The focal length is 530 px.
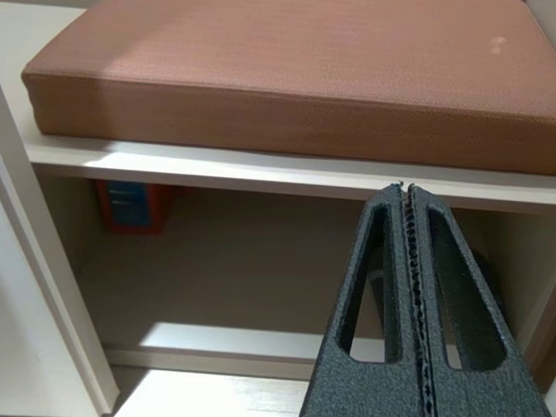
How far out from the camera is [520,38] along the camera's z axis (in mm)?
756

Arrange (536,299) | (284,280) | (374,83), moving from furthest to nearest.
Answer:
(284,280) → (536,299) → (374,83)

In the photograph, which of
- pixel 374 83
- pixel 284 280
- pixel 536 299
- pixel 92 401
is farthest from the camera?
pixel 284 280

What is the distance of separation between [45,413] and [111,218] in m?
0.375

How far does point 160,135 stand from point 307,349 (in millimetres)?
429

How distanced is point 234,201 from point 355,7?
50.1cm

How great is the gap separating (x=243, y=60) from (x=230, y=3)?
200 millimetres

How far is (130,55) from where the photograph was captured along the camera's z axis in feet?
2.285

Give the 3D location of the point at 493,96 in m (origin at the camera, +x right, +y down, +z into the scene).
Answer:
(0.262, -0.136, 0.622)

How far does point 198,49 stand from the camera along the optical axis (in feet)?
2.346

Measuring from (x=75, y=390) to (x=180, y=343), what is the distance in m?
0.170

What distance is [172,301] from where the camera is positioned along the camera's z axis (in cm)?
98.0

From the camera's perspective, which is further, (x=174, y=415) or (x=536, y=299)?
(x=174, y=415)

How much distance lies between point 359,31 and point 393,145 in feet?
0.680

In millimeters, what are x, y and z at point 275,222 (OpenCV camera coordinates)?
(-1, 32, 1124)

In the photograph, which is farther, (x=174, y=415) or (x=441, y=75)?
(x=174, y=415)

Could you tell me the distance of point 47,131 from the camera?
0.729 m

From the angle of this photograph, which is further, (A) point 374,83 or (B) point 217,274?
(B) point 217,274

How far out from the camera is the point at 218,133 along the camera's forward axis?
0.690 metres

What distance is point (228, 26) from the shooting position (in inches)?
30.42

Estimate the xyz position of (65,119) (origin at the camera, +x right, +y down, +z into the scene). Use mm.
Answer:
(-262, -110, 713)

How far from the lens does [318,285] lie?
1002 mm

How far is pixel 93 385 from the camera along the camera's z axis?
81.9 centimetres
